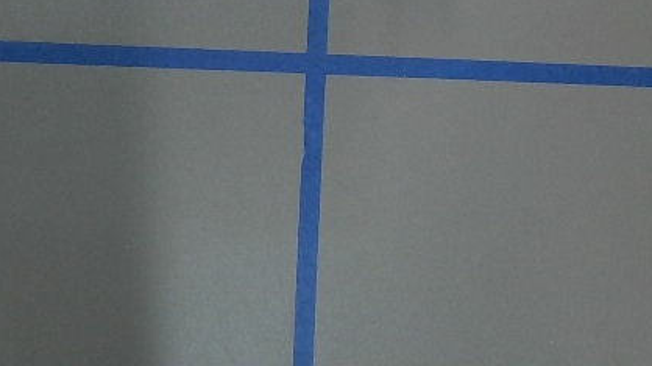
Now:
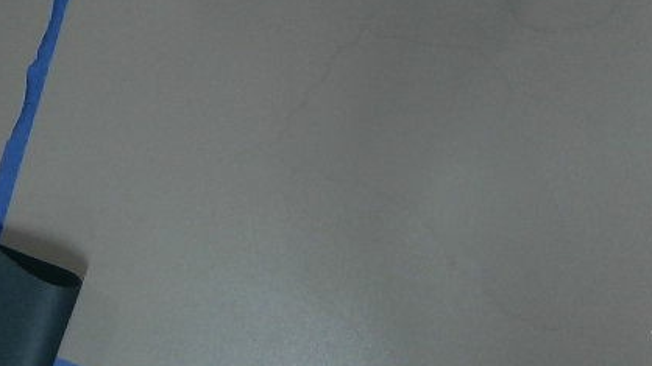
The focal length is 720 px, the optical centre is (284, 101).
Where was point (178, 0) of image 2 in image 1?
out of view
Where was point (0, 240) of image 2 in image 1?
out of view
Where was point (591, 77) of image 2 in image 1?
out of view
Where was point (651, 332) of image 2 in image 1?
out of view
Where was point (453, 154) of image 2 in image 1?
out of view
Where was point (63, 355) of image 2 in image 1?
out of view
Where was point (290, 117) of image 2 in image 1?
out of view
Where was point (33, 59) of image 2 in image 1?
out of view
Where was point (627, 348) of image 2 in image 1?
out of view
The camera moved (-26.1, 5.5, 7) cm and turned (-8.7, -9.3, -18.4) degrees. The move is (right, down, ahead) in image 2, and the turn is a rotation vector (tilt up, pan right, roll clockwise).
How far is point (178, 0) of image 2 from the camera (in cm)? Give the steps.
Same point in image 1: out of view, so can't triangulate
Depth by eye ≈ 32.7 cm
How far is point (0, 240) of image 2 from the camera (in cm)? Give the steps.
Same point in image 1: out of view, so can't triangulate
Depth by eye ≈ 35.7 cm
